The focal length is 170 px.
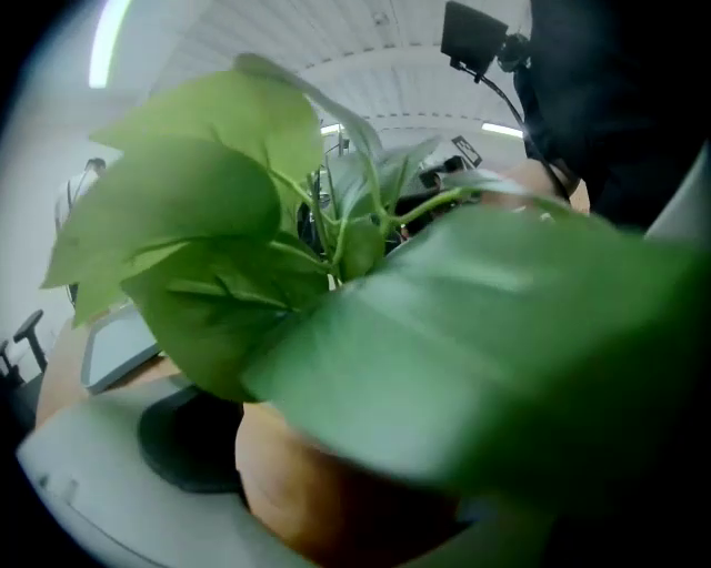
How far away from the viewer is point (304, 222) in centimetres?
103.4

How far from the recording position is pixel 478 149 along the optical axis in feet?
7.230

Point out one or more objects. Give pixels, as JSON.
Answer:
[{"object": "big blurred leaf", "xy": [500, 354]}, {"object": "orange-brown pot", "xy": [322, 487]}]
